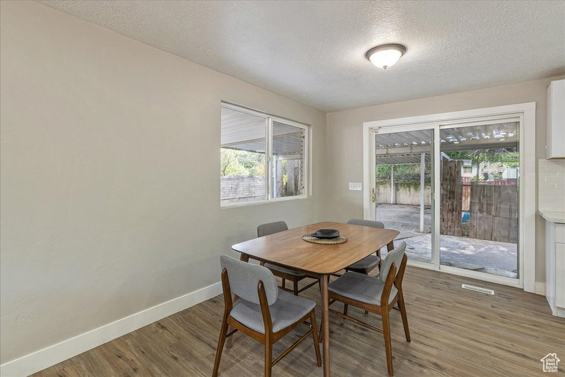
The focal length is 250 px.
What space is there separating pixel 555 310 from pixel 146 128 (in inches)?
164

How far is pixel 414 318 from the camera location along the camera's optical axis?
2383 millimetres

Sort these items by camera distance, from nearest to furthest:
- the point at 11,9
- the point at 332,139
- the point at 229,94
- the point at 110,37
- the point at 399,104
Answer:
the point at 11,9, the point at 110,37, the point at 229,94, the point at 399,104, the point at 332,139

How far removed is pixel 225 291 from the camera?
5.16 feet

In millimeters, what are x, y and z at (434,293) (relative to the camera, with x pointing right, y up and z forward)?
(1739, -1203, 2900)

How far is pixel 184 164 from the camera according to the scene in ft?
8.25

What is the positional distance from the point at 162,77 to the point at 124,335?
2.27 m

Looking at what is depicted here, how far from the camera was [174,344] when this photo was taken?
2.01m

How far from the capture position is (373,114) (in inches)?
160

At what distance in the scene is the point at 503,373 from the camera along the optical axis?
5.60ft

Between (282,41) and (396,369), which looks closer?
(396,369)

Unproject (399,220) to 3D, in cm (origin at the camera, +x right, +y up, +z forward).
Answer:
(185, -50, 400)

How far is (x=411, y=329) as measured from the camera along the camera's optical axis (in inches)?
86.5

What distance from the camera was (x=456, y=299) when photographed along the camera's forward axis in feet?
9.09

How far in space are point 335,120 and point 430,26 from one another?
2.58 meters

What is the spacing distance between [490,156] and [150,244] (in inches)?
161

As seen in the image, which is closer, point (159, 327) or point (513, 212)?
point (159, 327)

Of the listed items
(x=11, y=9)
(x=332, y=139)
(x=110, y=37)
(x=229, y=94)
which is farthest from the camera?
(x=332, y=139)

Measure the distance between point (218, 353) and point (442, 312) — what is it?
2.16 meters

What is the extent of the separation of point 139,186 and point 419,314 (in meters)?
2.85

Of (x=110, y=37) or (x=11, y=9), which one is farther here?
(x=110, y=37)

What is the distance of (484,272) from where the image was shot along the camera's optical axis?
3336mm

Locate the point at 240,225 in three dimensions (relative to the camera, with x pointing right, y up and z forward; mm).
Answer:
(-509, -449, 3055)
